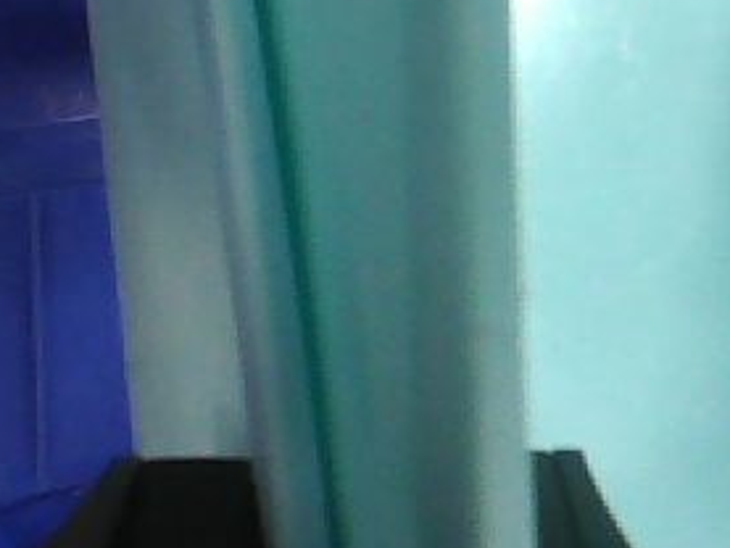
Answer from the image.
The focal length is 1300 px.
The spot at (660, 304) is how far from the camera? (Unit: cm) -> Maybe 21.6cm.
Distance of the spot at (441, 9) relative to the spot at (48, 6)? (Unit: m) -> Somewhere around 0.738m.
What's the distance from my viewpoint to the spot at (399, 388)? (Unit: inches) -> The camera is 3.2in from the spot at (399, 388).
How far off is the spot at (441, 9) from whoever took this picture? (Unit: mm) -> Roughly 70mm from the viewpoint.
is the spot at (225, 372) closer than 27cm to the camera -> Yes.
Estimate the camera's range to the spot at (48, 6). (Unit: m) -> It's roughly 0.768m from the lens.
